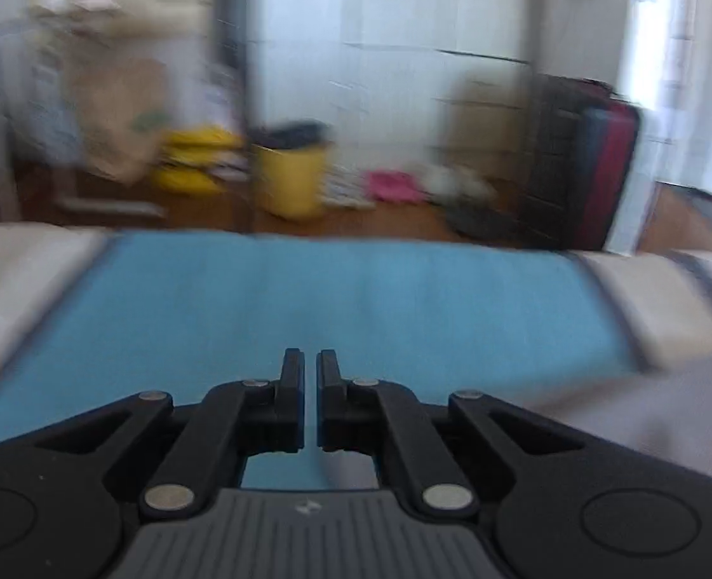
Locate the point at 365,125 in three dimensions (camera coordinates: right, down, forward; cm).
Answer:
(4.3, -61.9, 172.6)

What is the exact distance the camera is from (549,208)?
3.697ft

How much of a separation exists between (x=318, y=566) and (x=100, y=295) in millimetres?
425

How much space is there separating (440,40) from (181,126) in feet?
3.456

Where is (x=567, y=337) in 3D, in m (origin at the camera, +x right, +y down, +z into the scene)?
(0.189, 0.045, 0.393)

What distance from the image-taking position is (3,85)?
52.12 inches

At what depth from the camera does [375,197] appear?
1704 mm

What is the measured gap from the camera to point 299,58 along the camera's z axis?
153.6 centimetres

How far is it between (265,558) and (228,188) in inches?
64.94

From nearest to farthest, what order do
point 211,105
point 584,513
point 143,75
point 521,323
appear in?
point 584,513 → point 521,323 → point 143,75 → point 211,105

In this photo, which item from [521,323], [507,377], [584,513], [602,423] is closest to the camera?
[584,513]

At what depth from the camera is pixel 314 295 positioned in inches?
17.09

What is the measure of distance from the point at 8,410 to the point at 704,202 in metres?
3.058

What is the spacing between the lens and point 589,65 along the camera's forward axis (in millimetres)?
1207

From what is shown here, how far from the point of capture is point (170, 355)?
0.347 meters

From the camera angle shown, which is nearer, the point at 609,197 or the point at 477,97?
the point at 609,197

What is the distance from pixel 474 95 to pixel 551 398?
66.48 inches

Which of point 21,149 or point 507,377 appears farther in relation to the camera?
point 21,149

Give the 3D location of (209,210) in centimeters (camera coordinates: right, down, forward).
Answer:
(-49.7, -26.9, 154.9)

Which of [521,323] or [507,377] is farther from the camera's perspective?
[521,323]

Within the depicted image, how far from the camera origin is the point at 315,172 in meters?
1.450

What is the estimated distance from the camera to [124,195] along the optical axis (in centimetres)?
148.6

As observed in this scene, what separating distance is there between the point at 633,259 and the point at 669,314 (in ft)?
0.408
